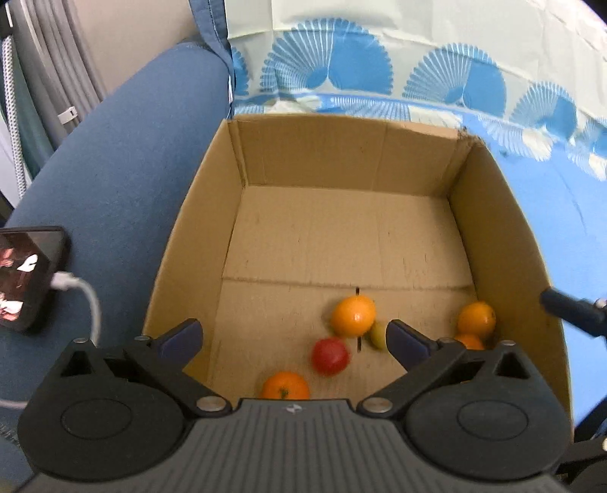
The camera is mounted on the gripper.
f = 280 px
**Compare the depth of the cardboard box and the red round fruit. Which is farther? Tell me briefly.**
The cardboard box, I'd say.

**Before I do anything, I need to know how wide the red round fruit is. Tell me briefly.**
Looks like 3.2 centimetres.

